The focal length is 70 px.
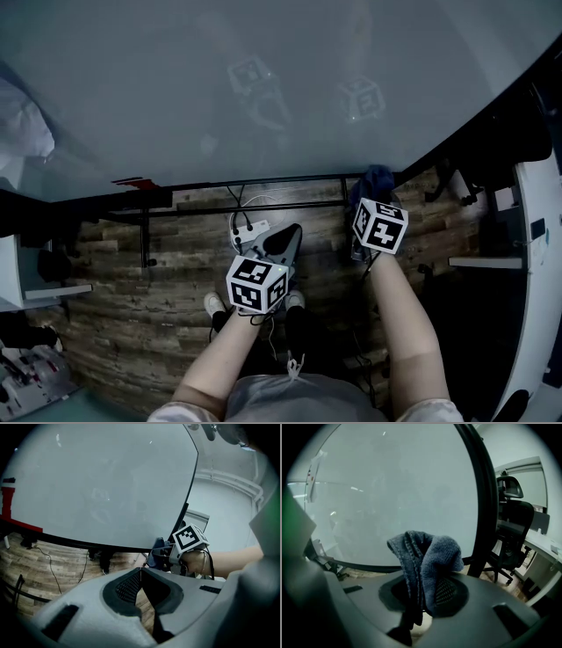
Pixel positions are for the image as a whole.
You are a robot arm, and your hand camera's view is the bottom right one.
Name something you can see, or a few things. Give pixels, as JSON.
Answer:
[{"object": "black office chair", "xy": [509, 525]}, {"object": "white desk", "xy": [544, 544]}, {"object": "cloth", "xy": [424, 560]}]

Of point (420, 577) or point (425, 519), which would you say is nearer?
point (420, 577)

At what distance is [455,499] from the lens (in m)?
0.365

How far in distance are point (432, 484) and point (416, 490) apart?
10.5 cm

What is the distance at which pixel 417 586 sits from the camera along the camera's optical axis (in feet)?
0.246

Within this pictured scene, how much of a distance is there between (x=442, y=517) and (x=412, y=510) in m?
0.185

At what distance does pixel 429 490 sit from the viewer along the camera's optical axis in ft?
1.149

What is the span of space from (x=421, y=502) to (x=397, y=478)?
0.755 ft

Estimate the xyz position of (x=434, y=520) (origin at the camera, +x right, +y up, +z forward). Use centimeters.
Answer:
(6.2, 10.0, 39.4)

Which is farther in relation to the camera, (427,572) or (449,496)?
(449,496)

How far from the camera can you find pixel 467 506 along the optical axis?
376 millimetres

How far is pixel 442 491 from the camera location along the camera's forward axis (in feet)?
1.157

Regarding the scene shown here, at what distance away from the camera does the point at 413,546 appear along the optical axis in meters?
0.089

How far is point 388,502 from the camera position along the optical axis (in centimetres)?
35.7

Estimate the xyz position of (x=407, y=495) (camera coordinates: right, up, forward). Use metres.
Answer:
(-0.102, 0.243, 0.354)

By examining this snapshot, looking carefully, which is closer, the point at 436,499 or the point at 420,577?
the point at 420,577

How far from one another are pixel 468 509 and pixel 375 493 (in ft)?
2.087

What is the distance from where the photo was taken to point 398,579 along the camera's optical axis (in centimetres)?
6.4
